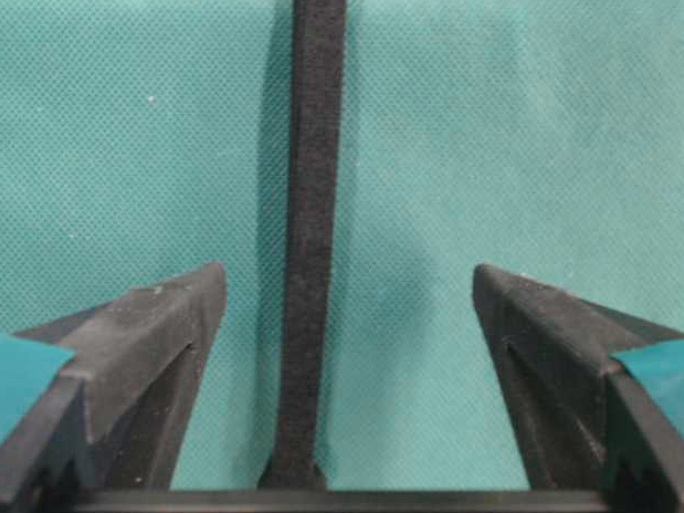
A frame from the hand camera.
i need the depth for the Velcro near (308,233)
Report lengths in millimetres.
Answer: Around 161 millimetres.
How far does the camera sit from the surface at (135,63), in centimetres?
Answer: Around 16.8 centimetres.
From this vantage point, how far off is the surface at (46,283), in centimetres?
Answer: Around 17.0 centimetres.
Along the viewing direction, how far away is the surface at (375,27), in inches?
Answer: Around 6.8 inches.
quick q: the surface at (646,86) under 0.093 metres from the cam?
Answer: Nope.
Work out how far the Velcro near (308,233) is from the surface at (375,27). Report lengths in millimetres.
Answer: Around 55 millimetres.
